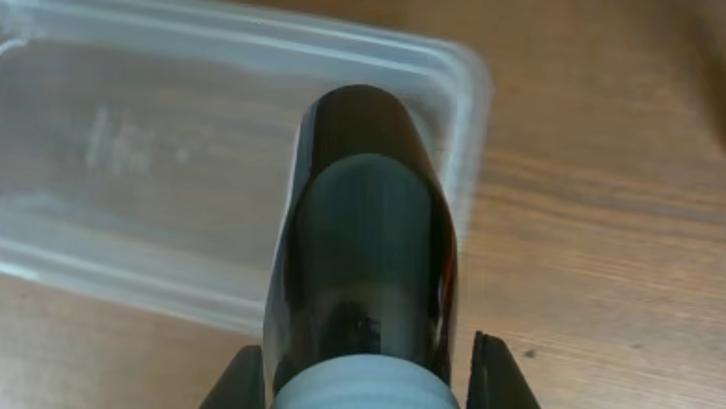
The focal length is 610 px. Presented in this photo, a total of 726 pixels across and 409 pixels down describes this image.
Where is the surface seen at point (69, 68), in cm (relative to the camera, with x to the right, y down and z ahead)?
(-18.3, -8.5, 36.2)

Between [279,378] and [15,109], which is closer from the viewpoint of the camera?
[279,378]

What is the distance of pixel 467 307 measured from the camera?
1.113 ft

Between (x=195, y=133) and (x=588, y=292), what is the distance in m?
0.238

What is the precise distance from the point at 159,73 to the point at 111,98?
34 millimetres

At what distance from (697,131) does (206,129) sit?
271 millimetres

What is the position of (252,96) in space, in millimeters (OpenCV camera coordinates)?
(-65, -64, 350)

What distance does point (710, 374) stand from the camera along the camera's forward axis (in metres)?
0.327

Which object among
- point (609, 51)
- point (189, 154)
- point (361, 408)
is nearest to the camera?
point (361, 408)

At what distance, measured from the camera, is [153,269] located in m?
0.358

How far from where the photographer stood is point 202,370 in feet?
1.166

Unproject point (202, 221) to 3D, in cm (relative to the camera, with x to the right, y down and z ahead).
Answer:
(-9.5, 0.9, 35.4)

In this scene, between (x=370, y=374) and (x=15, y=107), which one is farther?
(x=15, y=107)

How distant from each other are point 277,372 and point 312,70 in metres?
0.280

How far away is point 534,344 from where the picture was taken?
33.6 cm

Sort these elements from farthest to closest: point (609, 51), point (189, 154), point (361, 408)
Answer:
point (189, 154) → point (609, 51) → point (361, 408)

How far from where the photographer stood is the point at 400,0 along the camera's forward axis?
1.119 feet

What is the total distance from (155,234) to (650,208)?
27.7 centimetres

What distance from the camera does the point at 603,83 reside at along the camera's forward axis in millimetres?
331

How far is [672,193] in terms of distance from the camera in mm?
328

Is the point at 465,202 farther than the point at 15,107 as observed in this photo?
No

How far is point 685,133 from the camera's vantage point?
0.327 metres

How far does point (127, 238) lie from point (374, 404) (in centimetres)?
31.9
